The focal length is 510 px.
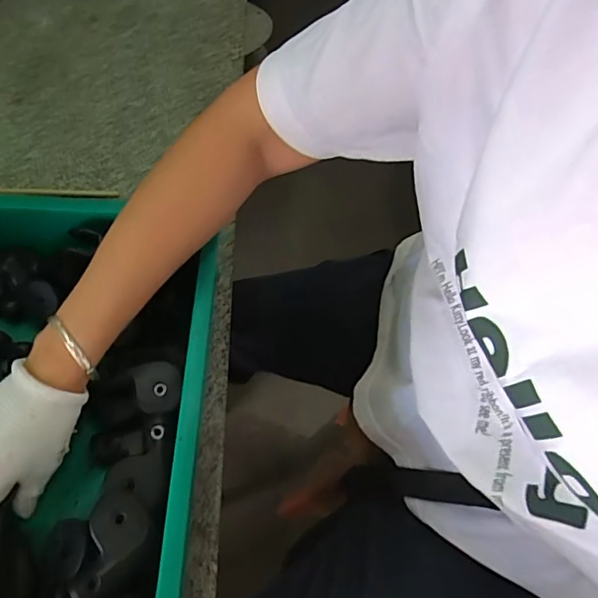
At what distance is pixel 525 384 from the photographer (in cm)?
29.3

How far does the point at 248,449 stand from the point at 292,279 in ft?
1.784

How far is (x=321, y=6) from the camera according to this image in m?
1.850

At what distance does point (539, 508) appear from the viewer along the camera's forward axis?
1.100 ft

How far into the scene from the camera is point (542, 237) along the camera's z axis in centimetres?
28.3

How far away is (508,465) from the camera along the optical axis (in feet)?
1.214

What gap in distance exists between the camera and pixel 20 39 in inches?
24.29

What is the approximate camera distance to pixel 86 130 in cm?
56.0

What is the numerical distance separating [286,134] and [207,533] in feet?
0.971

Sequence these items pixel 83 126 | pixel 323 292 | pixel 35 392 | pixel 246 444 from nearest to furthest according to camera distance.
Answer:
1. pixel 35 392
2. pixel 83 126
3. pixel 323 292
4. pixel 246 444

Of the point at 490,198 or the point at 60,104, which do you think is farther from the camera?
the point at 60,104

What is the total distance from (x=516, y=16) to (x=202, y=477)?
14.29 inches

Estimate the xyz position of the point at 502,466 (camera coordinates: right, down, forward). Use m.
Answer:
(0.128, 0.109, 0.373)

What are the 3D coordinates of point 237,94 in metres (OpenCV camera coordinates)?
(-0.045, -0.143, 0.348)

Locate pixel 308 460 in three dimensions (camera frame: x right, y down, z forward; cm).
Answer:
(0.9, 34.5, 113.4)

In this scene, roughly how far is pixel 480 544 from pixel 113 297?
1.119 ft

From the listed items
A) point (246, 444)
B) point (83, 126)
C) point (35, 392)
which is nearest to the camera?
point (35, 392)

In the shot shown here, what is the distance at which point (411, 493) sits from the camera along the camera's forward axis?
48.3 centimetres

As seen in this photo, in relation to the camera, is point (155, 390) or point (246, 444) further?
point (246, 444)

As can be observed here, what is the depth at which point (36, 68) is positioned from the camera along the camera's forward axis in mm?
587

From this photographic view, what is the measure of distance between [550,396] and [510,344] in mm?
35

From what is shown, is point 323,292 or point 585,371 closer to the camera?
point 585,371

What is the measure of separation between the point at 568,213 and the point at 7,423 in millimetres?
346
